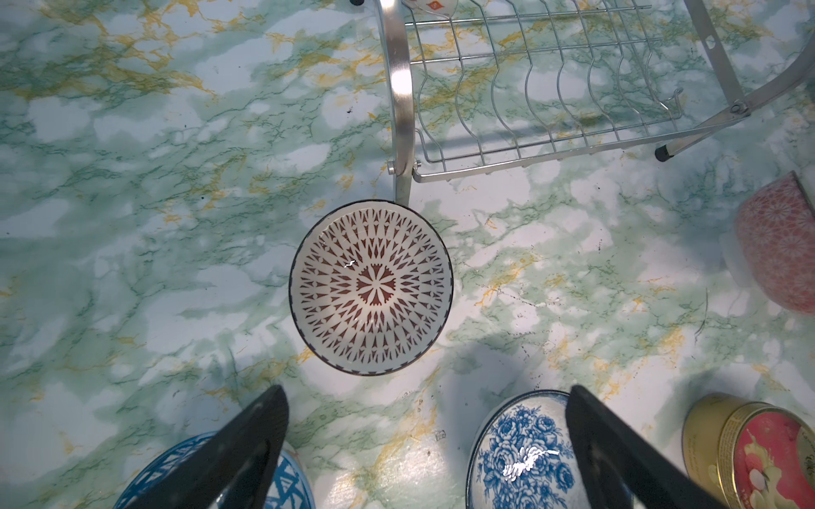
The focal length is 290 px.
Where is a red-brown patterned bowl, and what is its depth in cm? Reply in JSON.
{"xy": [370, 286], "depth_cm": 24.6}
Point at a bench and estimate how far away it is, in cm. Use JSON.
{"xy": [132, 219], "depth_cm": 24.5}
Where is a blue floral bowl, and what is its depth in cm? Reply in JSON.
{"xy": [520, 453], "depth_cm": 24.0}
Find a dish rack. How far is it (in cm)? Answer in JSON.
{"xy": [529, 88], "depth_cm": 32.6}
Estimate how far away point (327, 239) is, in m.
0.22
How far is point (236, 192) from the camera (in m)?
0.26
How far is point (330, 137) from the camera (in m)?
0.28
